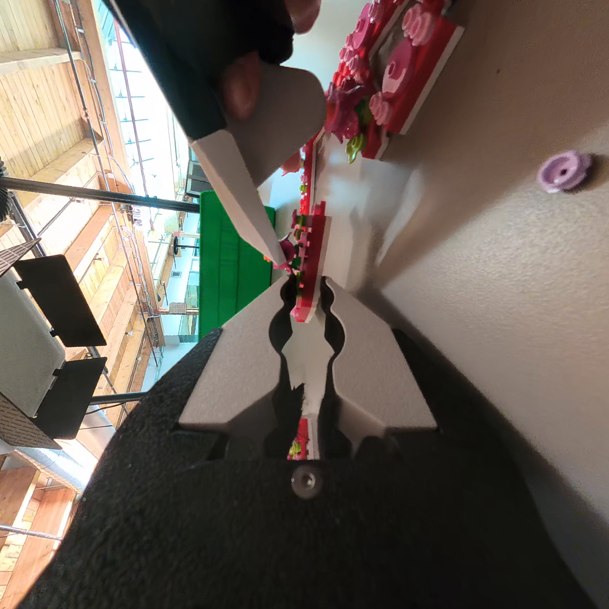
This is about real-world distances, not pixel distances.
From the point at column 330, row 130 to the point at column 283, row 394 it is 123 mm.
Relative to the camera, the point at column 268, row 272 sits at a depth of 390 mm.
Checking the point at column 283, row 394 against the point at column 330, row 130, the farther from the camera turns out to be the point at column 330, row 130.
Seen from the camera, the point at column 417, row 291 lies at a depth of 98 mm.
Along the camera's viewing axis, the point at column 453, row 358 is 81 mm out.
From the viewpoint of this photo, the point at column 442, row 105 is 89 mm away.
